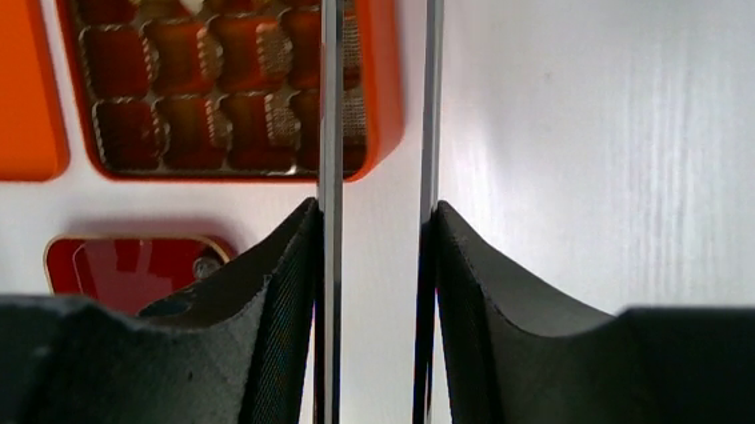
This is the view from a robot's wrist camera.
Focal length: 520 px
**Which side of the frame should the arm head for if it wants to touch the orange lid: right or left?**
left

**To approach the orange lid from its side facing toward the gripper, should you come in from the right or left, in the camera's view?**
right

